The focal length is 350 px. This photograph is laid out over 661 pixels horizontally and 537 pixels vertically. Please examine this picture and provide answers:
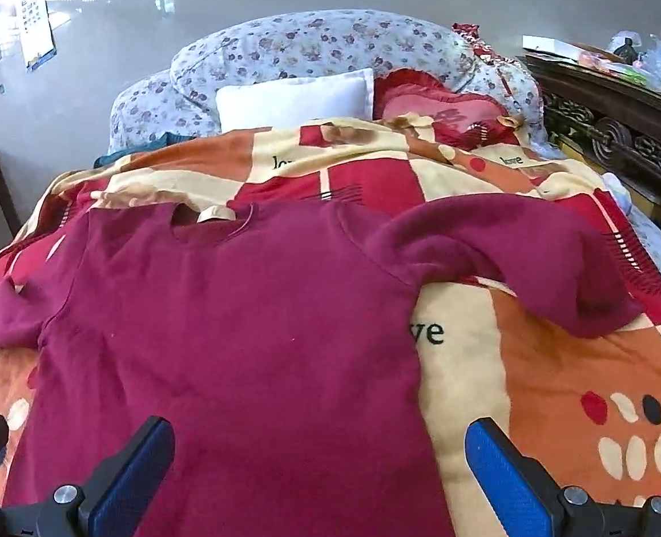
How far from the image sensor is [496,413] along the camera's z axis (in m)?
0.21

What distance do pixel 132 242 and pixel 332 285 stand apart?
234 mm

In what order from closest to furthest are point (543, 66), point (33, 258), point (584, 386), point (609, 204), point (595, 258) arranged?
1. point (584, 386)
2. point (595, 258)
3. point (33, 258)
4. point (609, 204)
5. point (543, 66)

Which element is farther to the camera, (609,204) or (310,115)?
(310,115)

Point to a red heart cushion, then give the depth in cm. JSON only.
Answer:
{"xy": [440, 106], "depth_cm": 81.9}

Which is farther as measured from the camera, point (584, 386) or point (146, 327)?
point (146, 327)

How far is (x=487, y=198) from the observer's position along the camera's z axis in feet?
0.99

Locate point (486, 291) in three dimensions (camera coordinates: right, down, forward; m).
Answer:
(0.135, 0.017, 0.282)

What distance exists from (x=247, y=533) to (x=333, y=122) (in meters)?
0.59

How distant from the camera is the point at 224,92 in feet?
2.79

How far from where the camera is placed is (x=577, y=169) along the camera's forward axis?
1.749 feet

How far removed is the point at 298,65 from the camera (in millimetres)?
845

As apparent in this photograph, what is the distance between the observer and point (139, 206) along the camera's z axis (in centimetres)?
39.3

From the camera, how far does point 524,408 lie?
21.5 cm

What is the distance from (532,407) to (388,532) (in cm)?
14.4

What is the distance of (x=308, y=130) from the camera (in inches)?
21.99

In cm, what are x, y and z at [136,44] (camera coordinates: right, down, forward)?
(-70.3, -87.5, 97.0)

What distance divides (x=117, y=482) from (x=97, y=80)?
5.039ft
